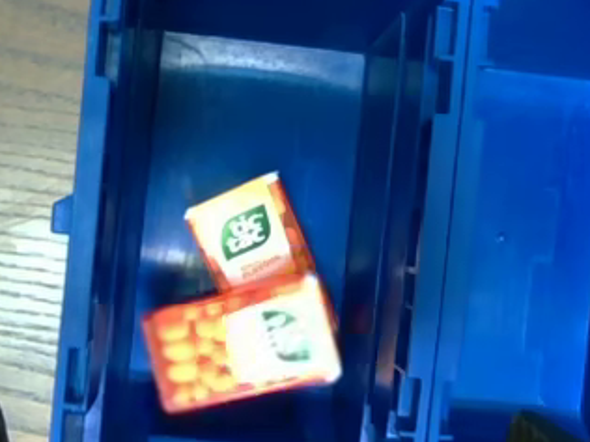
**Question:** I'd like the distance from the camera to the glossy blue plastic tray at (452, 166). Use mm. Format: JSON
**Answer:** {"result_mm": 163}

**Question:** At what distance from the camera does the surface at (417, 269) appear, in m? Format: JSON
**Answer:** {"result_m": 0.164}

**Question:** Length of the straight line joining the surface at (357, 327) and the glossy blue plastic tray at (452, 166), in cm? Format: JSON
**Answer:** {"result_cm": 7.4}

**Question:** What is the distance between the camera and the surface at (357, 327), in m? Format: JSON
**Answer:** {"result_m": 0.213}

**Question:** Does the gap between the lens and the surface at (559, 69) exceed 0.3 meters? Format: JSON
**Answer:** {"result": false}

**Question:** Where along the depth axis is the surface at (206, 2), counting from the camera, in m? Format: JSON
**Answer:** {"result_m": 0.203}

